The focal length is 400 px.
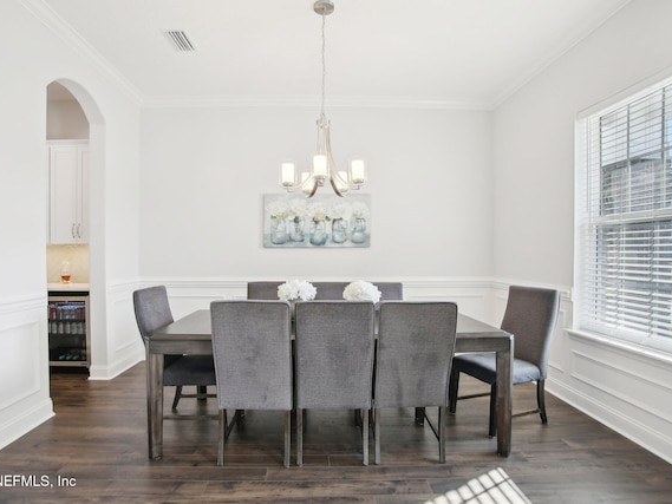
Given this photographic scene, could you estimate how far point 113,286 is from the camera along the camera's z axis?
376cm

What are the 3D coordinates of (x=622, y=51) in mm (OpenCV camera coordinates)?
(1915, -1341, 2717)

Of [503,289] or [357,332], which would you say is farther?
[503,289]

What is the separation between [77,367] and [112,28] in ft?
10.2

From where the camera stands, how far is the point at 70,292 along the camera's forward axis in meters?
3.75

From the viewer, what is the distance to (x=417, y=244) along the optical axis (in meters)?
4.52

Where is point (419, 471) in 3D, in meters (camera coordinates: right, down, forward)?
(0.46, 1.20, 2.19)

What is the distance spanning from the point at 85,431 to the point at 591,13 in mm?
4504

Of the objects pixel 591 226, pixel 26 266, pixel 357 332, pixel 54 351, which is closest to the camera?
pixel 357 332

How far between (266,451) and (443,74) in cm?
357

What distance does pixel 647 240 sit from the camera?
2.62 meters

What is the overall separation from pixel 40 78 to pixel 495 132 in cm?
426

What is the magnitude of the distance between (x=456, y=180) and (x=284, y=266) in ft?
7.14

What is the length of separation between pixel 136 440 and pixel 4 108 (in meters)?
2.24

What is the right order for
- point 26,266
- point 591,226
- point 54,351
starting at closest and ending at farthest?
point 26,266
point 591,226
point 54,351

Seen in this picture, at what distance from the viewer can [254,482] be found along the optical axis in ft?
6.75

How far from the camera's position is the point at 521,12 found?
9.36 feet

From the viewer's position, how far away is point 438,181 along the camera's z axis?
454 cm

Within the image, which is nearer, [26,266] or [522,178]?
[26,266]

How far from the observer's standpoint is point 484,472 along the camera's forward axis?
7.18ft

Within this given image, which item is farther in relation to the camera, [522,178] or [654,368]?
[522,178]

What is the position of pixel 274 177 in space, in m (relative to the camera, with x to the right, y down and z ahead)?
(-0.69, -0.83, 4.44)

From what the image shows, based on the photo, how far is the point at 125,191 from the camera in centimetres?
405
